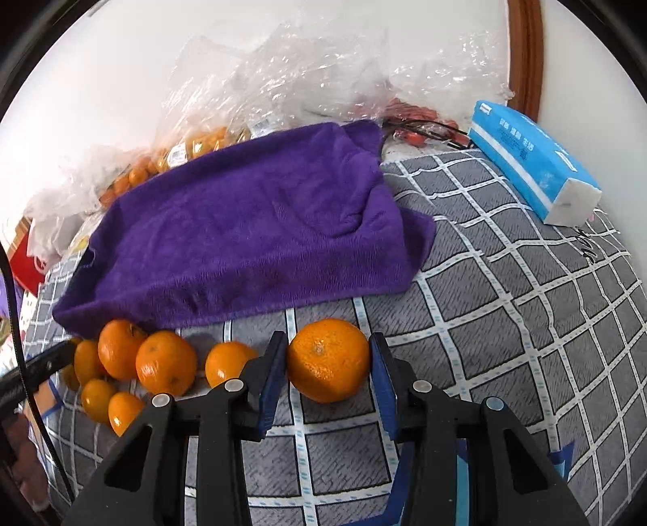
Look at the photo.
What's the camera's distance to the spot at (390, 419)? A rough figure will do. approx. 7 centimetres
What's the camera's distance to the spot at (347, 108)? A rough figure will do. approx. 26 centimetres
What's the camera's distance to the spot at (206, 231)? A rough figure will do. approx. 21 centimetres
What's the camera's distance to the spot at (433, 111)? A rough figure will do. approx. 27 centimetres
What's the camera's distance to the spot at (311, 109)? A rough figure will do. approx. 27 centimetres
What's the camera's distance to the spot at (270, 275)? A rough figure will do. approx. 13 centimetres
